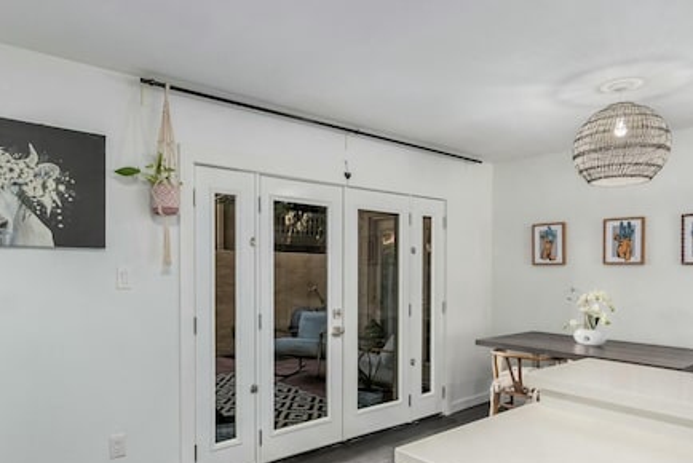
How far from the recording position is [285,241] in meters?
3.40

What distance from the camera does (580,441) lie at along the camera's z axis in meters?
1.35

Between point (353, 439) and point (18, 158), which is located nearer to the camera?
point (18, 158)

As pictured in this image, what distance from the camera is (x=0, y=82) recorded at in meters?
2.40

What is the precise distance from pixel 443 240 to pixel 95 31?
3084 millimetres

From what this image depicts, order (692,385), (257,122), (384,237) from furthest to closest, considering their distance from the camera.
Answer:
(384,237) > (257,122) > (692,385)

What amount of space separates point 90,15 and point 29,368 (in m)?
1.67

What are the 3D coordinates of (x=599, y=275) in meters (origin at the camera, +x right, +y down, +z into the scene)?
(2.14, 0.38, 4.17)

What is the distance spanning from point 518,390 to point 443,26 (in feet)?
8.01

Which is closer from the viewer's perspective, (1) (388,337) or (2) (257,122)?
(2) (257,122)

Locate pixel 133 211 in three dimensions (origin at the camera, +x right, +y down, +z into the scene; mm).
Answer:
(-1183, -105, 2752)

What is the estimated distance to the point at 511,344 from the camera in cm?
376

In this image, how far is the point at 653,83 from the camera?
2.82m

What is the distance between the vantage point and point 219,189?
10.1ft

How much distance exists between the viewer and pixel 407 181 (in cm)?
415

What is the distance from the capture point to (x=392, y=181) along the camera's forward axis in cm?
402

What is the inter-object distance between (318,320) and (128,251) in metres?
1.42

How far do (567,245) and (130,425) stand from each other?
3.72m

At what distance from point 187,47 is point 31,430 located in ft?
6.63

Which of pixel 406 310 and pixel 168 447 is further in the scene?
pixel 406 310

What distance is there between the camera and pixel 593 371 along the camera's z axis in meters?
1.80

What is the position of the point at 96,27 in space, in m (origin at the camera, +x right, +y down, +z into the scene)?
(-1.11, -0.89, 2.25)

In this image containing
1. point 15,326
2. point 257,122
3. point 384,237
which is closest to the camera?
point 15,326
